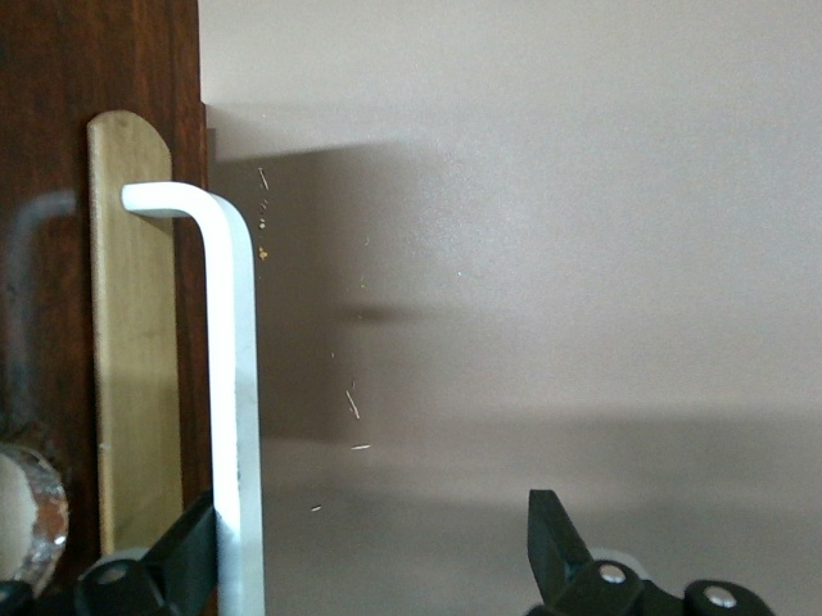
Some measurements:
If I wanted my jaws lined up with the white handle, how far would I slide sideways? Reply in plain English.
That's 6.0 centimetres left.

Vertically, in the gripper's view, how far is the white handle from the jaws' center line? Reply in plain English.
9.6 centimetres up relative to the gripper axis.

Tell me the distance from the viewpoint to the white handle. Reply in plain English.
Its depth is about 13.8 centimetres.

